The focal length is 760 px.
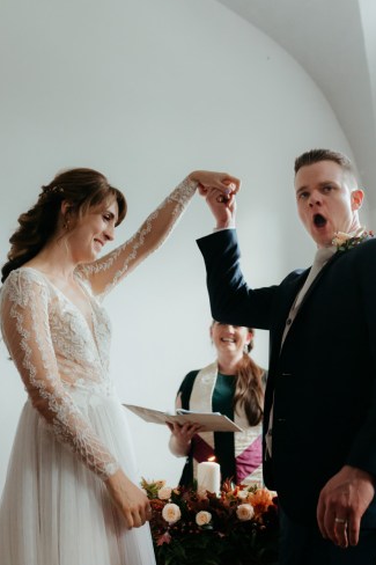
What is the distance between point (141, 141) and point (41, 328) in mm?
2738

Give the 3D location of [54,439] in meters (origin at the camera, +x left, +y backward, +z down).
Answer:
(0.40, -2.28, 0.47)

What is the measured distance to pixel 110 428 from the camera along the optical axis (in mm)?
2366

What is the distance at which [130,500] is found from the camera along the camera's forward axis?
2143 mm

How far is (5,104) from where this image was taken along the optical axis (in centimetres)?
420

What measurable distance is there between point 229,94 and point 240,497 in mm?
3272

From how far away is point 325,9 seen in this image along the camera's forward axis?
16.7 ft

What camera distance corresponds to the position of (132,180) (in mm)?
4732

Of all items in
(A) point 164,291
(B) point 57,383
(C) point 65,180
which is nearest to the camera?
(B) point 57,383

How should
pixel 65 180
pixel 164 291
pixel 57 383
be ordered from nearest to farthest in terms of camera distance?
pixel 57 383 < pixel 65 180 < pixel 164 291

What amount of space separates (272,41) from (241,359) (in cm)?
261

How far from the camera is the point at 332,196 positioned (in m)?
2.26

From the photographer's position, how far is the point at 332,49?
530 centimetres

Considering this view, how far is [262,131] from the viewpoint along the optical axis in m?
5.41

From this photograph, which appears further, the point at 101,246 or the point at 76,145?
the point at 76,145

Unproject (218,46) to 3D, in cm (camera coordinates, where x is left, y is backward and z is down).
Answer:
(-21, -530, -164)

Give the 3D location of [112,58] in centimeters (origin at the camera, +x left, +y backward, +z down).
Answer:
(47, -474, -139)

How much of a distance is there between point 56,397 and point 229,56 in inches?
148

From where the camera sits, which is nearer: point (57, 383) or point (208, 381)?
point (57, 383)

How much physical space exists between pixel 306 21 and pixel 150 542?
159 inches

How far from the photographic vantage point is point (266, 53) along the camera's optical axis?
5517 millimetres

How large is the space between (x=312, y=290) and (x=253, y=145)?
3477 millimetres

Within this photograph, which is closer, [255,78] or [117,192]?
[117,192]
